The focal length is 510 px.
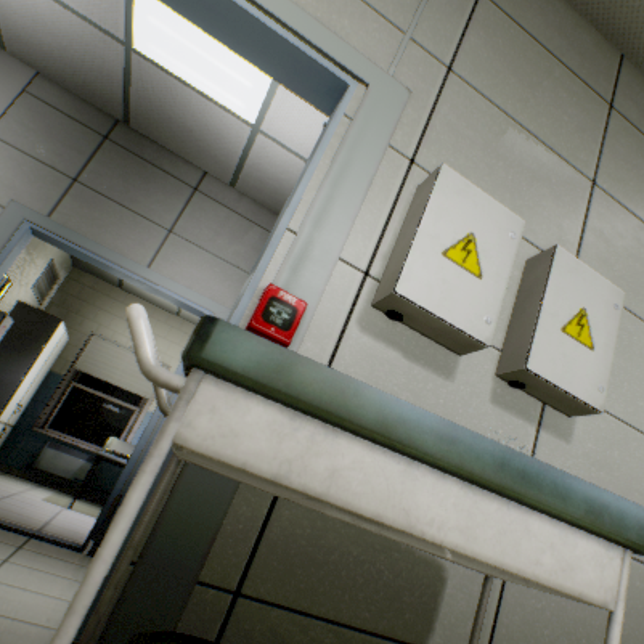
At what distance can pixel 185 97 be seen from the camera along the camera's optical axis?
13.9ft

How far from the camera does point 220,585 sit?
130 centimetres

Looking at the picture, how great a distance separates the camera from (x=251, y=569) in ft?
4.37

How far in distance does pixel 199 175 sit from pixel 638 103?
373 cm

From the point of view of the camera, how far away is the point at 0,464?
27.1 ft

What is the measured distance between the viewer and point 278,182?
4.71 metres

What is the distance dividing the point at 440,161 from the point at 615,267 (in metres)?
0.94

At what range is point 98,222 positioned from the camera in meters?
4.62

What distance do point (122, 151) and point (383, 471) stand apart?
4.72 metres

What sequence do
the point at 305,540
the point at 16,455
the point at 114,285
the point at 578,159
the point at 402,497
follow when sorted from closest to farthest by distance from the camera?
1. the point at 402,497
2. the point at 305,540
3. the point at 578,159
4. the point at 16,455
5. the point at 114,285

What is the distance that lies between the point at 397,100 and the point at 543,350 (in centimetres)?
103

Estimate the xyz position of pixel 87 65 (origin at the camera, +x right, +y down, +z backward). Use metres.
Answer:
(-1.78, -1.99, -4.38)

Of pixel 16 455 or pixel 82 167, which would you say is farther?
pixel 16 455

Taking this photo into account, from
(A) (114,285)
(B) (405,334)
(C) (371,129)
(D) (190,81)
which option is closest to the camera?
(B) (405,334)

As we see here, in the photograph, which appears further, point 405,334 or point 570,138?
point 570,138

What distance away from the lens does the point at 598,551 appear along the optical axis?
859 millimetres

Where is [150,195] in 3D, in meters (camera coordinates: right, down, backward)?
(-1.47, -1.10, -4.82)

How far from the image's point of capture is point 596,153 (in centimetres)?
223

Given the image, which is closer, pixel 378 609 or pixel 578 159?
pixel 378 609

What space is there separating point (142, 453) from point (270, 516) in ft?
10.4

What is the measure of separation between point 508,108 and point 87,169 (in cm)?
378

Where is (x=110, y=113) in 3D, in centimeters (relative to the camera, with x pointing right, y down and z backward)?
(-179, -180, -484)

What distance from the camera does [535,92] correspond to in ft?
7.13
